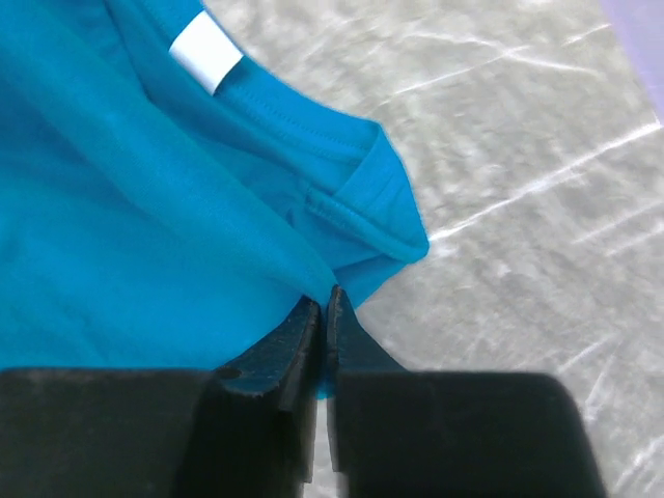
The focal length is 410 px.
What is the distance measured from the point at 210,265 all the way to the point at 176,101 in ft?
0.25

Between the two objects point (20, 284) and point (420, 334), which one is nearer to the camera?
point (20, 284)

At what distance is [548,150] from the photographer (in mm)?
228

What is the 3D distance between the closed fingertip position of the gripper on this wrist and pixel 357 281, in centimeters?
6.2

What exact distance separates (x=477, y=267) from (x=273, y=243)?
0.12m

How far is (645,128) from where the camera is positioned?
23.9cm

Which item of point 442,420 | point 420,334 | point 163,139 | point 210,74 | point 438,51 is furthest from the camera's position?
point 420,334

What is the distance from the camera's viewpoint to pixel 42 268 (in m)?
0.18

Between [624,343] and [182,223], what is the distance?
272 mm

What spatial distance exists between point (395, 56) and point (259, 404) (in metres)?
0.20

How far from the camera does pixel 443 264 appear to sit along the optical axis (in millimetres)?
225

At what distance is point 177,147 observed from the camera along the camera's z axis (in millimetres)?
159

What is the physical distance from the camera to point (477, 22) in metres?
0.21

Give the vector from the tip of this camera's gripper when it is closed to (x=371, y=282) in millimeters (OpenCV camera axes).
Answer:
(22, 0, 64)

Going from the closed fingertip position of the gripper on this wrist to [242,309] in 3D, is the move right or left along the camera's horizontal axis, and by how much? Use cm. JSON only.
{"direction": "left", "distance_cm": 4.1}

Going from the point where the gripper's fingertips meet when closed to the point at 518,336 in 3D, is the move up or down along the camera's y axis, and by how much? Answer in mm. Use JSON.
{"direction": "down", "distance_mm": 35}

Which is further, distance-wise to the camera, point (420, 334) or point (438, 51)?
point (420, 334)

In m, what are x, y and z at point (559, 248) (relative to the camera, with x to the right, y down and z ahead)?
(0.129, 0.001, 0.239)

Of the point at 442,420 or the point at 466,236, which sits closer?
the point at 442,420

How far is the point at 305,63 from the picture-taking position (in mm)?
195

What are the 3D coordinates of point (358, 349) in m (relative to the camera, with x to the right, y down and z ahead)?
(0.004, 0.022, 0.089)

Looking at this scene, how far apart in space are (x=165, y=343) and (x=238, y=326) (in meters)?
0.04

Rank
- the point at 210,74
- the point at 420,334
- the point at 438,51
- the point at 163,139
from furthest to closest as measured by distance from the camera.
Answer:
the point at 420,334, the point at 438,51, the point at 210,74, the point at 163,139

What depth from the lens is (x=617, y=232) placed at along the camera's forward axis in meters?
0.24

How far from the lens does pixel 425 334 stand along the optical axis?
229 mm

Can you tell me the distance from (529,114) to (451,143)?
49 mm

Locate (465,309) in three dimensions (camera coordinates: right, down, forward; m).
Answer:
(0.071, 0.036, 0.232)
